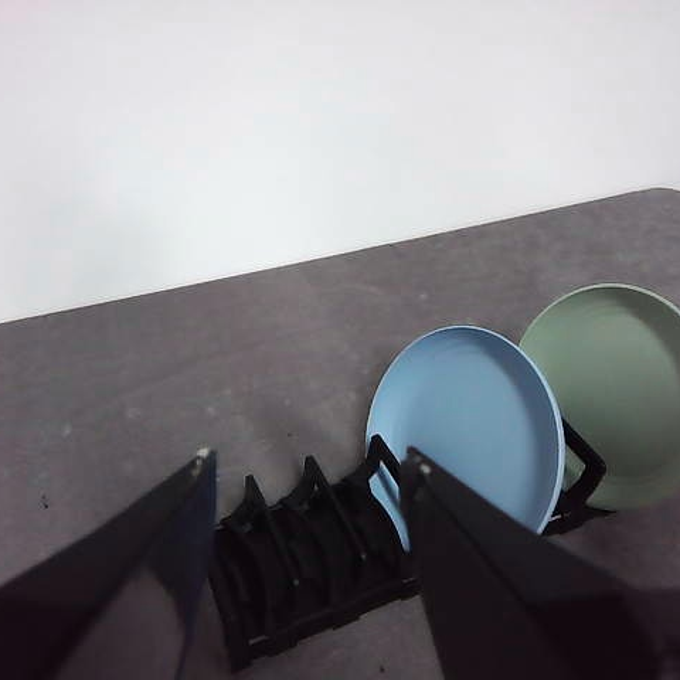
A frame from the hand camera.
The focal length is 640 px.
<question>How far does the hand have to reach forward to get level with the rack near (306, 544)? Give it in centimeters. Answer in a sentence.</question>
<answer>Along the tool axis, the rack near (306, 544) sits beyond the tool tip by 33.3 cm.</answer>
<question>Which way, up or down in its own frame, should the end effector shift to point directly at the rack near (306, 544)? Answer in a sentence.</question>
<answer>For pointing at the rack near (306, 544), the required vertical shift in the gripper's frame is down.</answer>
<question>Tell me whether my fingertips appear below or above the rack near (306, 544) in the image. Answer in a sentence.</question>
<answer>The fingertips appear above the rack near (306, 544) in the image.</answer>
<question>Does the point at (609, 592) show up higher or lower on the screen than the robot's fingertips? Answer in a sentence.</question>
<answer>In the shot, the point at (609, 592) appears lower than the robot's fingertips.</answer>
